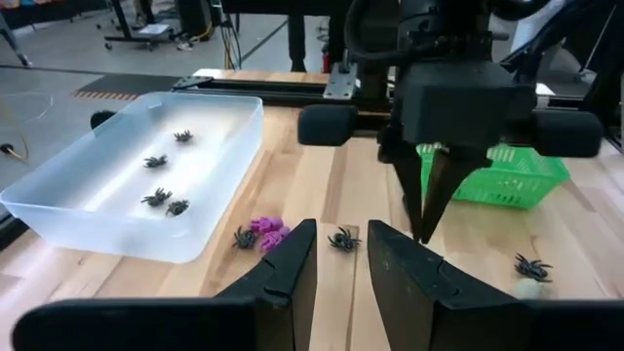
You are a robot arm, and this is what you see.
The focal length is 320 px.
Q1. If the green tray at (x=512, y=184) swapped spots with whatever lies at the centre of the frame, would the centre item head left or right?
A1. Right.

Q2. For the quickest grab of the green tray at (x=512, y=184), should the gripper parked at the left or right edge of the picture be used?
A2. Right.

